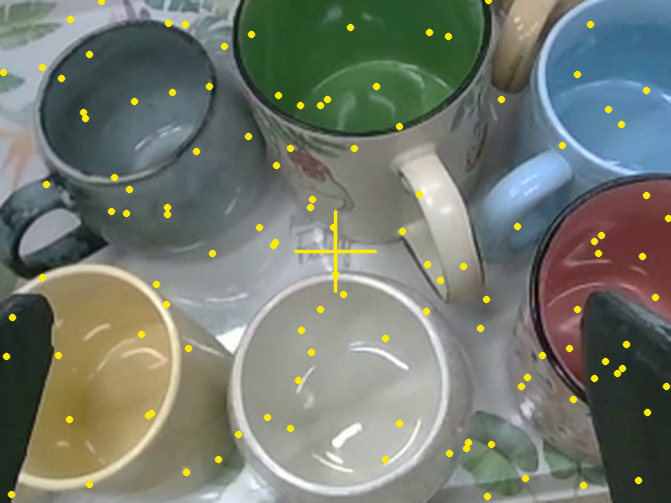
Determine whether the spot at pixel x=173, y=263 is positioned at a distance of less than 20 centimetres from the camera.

No

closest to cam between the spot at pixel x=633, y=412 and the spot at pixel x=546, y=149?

The spot at pixel x=633, y=412

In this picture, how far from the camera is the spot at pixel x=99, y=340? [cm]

38.6 centimetres

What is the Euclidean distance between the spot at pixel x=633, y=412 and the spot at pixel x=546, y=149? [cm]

24.0 centimetres

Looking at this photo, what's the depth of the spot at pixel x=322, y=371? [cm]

39.2 centimetres

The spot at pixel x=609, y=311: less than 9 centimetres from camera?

No

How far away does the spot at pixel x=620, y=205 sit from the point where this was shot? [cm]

29.5 centimetres

